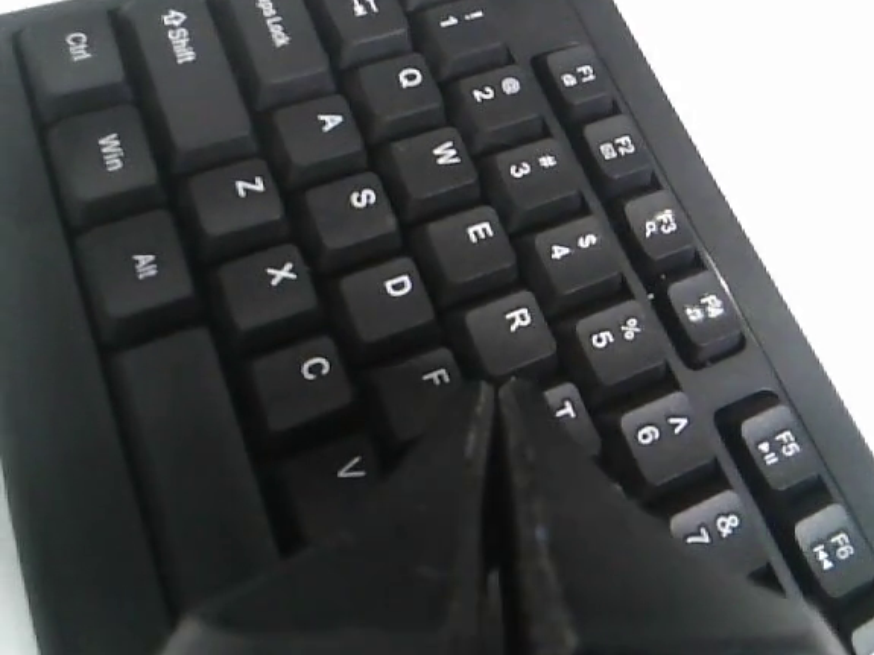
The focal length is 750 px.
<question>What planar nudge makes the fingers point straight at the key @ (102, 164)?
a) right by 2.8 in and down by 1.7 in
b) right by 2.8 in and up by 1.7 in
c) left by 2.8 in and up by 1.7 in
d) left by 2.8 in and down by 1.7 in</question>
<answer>c</answer>
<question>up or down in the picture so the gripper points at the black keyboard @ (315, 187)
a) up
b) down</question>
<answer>a</answer>
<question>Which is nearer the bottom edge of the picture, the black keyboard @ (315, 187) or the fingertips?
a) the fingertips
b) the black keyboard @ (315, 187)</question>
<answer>a</answer>
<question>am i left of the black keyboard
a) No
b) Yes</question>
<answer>a</answer>
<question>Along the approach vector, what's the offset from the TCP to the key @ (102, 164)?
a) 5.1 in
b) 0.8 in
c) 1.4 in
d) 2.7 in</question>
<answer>c</answer>
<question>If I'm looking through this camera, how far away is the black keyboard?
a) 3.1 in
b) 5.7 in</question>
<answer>b</answer>
